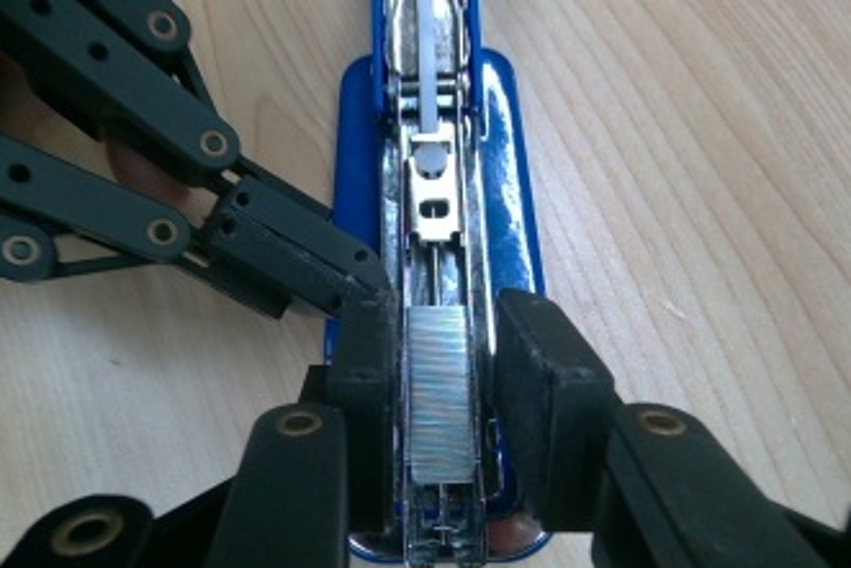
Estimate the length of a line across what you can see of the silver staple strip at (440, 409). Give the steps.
Physical span ≈ 3.0 cm
Endpoints: (440, 307), (440, 481)
Span in the image = 481 − 307 = 174 px
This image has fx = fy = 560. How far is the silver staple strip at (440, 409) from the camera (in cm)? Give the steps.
Depth = focal length × physical span / span in the image = 560 × 3.0 / 174 = 9.7 cm
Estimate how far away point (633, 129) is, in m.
0.16
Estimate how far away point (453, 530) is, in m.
0.10
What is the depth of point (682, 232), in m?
0.15
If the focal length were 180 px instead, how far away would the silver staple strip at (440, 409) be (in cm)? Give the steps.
Depth = focal length × physical span / span in the image = 180 × 3.0 / 174 = 3.1 cm
